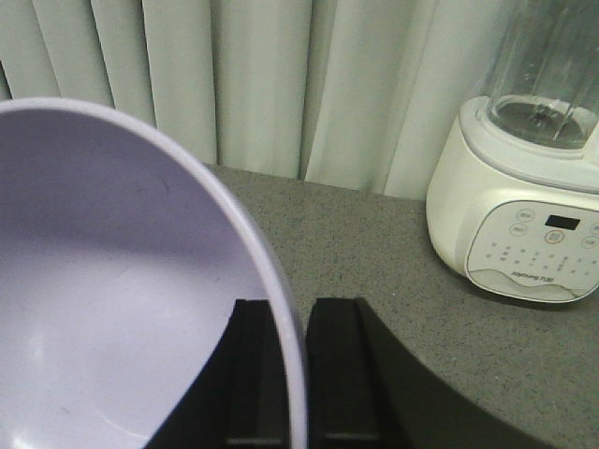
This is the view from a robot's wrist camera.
Query: Distance of the spot at <39, 107> from the lens? Round it.
Result: Maybe 11 centimetres.
Query: How much more distant than the spot at <309, 415> is the spot at <518, 195>? Round it.
Result: I'd say 39 centimetres.
Query: The spot at <153, 115> — depth? Round it.
Result: 71 centimetres from the camera.
Query: So how far away from us is the spot at <452, 36> in this picture? Round it.
Result: I'd say 57 centimetres.
